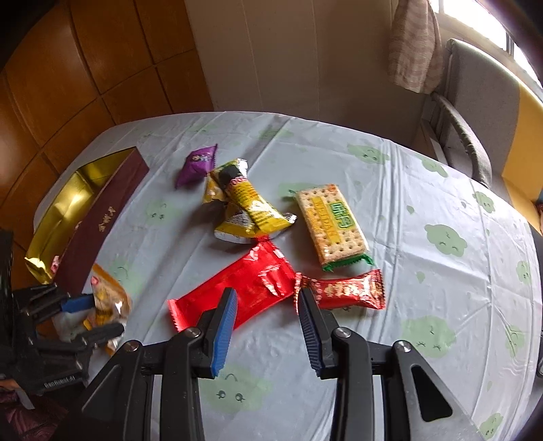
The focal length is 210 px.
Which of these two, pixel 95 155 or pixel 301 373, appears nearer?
pixel 301 373

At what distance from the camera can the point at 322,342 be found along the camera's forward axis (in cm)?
7.1

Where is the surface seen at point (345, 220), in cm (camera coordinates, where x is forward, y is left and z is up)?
(19.1, -7.6, 1.6)

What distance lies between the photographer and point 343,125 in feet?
3.561

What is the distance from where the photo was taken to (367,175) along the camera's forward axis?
244 mm

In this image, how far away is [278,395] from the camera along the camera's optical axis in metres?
0.130

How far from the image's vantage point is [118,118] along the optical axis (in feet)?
2.425

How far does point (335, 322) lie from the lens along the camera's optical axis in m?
0.086

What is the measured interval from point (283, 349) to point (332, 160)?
0.239 meters

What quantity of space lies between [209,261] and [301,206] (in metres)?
0.108

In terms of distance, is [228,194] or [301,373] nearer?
[301,373]

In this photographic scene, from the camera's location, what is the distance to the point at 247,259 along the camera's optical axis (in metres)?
0.184

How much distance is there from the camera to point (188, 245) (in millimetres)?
216

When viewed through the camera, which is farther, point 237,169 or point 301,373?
point 237,169

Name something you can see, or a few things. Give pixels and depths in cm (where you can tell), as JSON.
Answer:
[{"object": "pale blue tablecloth", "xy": [424, 210], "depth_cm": 20.7}, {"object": "cracker pack", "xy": [329, 223], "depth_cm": 19.1}, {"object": "grey chair", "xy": [475, 118]}, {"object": "long red packet", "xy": [247, 285], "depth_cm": 17.0}, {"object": "purple packet", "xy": [197, 165], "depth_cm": 25.0}, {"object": "small red bar", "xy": [345, 288], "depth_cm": 15.9}]

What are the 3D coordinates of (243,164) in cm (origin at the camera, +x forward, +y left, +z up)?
(23.4, 2.7, 8.5)

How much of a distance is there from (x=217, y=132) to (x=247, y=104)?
1.157 metres

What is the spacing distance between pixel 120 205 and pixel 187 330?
0.944ft
